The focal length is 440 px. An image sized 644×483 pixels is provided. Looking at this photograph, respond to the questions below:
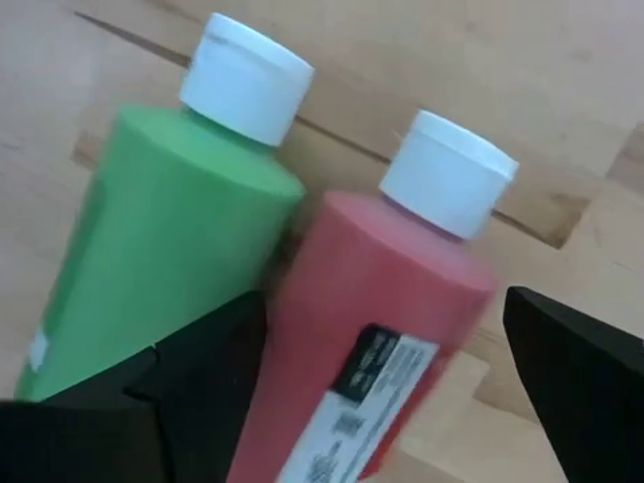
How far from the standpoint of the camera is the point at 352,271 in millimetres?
95

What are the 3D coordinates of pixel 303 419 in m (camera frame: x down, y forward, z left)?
(0.041, 0.102, 0.004)

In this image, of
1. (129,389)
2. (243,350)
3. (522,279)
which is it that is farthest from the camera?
(522,279)

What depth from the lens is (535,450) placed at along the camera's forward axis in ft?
0.484

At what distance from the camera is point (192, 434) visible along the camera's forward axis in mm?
69

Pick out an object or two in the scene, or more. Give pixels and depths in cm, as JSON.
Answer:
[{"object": "red bottle", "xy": [370, 334], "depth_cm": 9.5}]

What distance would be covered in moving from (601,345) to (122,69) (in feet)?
0.495

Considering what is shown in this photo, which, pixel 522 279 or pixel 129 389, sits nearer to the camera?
pixel 129 389

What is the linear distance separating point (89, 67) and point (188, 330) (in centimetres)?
10.7

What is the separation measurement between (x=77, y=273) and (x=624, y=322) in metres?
0.157

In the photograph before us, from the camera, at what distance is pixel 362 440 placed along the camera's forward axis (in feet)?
0.342

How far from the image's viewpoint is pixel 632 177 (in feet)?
0.402

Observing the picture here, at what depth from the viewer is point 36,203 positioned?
6.24 inches

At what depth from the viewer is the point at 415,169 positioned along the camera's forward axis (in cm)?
10.1

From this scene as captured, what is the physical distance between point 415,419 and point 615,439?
0.090 metres

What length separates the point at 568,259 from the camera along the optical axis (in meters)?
0.131

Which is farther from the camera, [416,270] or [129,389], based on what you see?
[416,270]

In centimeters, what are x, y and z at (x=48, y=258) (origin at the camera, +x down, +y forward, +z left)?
(0.6, 16.3, 9.7)
